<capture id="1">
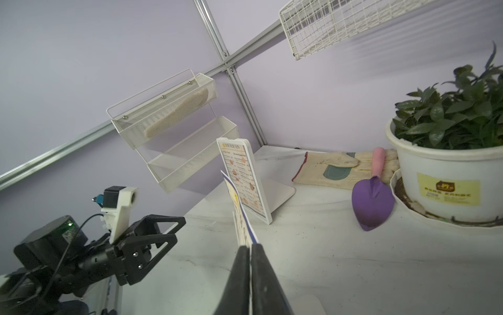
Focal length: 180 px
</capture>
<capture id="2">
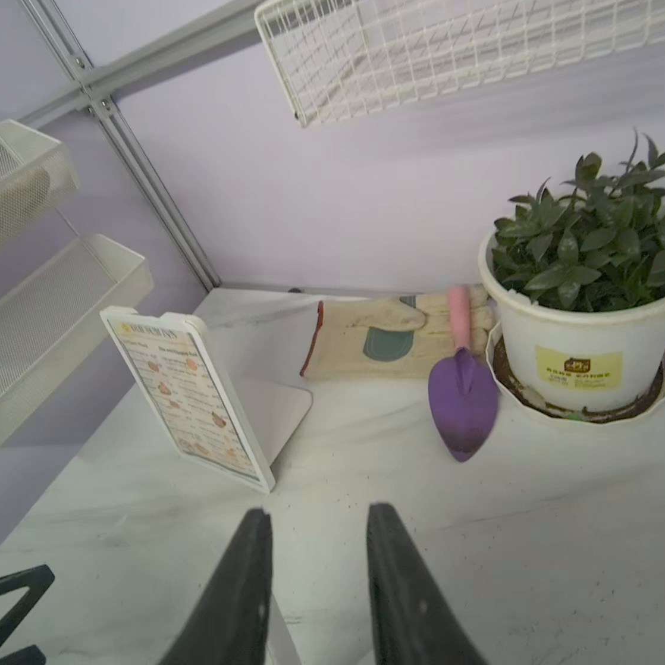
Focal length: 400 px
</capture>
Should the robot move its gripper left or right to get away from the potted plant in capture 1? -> left
